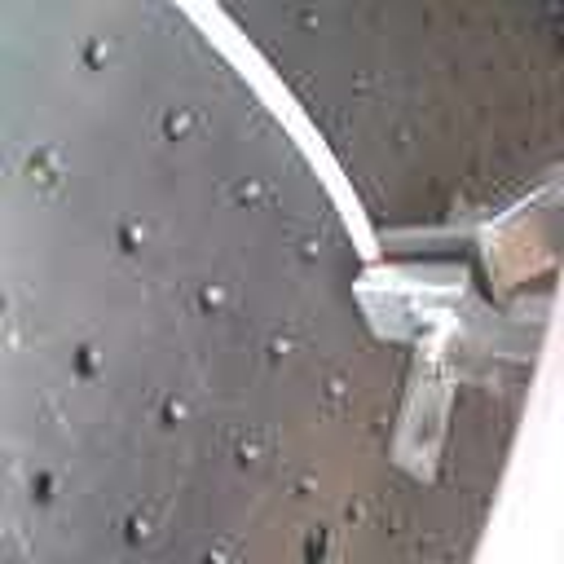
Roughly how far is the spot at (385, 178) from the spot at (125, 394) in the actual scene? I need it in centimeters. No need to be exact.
That's roughly 10 cm.
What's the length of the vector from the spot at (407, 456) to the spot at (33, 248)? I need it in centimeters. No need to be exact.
About 14 cm.
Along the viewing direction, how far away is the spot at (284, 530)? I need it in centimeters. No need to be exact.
14 cm.
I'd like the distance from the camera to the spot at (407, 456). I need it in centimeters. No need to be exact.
Estimated at 17 cm.
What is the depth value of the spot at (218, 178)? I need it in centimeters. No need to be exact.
Roughly 12 cm from the viewpoint.
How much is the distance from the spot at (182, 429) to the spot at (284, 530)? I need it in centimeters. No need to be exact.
My estimate is 4 cm.
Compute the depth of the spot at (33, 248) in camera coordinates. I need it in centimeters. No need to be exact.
Looks like 9 cm.
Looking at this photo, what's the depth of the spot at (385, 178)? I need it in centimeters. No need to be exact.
Maybe 16 cm.
